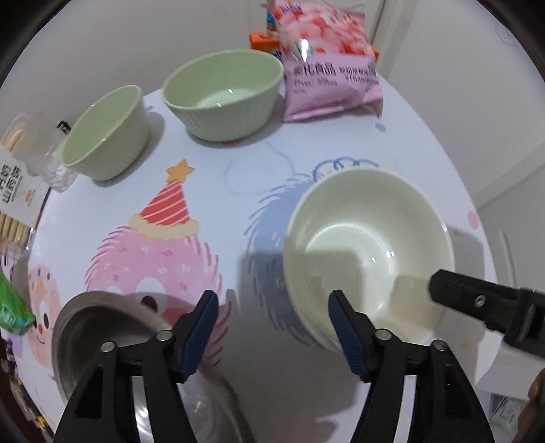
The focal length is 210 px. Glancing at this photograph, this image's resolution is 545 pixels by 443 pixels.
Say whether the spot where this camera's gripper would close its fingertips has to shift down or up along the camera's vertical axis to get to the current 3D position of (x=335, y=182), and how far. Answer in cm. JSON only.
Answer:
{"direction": "up", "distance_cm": 6.7}

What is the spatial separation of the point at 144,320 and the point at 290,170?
0.522 feet

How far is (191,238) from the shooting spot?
16.1cm

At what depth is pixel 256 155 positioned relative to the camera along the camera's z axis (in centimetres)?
18.3

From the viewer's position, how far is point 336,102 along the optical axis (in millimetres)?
177

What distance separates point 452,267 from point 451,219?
0.113 metres

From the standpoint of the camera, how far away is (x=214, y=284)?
15.1 centimetres

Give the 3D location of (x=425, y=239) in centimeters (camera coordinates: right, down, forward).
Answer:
(10.6, 0.1, 11.9)

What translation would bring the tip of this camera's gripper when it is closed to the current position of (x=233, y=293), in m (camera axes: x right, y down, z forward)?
(-0.029, 0.006, 0.019)

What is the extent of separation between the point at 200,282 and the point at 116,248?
0.315 ft

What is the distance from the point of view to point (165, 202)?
0.170m

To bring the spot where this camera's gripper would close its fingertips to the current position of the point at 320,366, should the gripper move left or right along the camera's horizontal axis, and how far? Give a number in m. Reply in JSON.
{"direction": "right", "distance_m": 0.035}

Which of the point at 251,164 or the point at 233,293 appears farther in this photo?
the point at 251,164

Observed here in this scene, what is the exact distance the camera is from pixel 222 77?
0.183 m

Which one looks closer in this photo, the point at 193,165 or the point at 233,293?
the point at 233,293

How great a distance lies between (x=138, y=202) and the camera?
17.0 cm

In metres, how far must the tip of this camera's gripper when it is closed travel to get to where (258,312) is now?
0.027

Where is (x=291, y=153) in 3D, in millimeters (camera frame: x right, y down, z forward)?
(16, -78, 184)

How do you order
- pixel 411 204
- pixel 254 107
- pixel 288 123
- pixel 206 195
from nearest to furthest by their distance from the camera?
pixel 411 204 < pixel 254 107 < pixel 206 195 < pixel 288 123

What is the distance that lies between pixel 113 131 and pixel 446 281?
0.856ft

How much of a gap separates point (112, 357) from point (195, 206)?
137mm

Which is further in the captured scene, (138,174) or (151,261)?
(138,174)

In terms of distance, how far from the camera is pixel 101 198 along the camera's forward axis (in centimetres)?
17.3

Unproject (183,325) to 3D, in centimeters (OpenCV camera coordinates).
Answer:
(-3.9, 3.8, 7.8)

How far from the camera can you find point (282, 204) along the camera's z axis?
16.9 centimetres

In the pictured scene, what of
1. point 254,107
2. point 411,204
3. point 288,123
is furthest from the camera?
point 288,123

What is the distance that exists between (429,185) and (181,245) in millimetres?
253
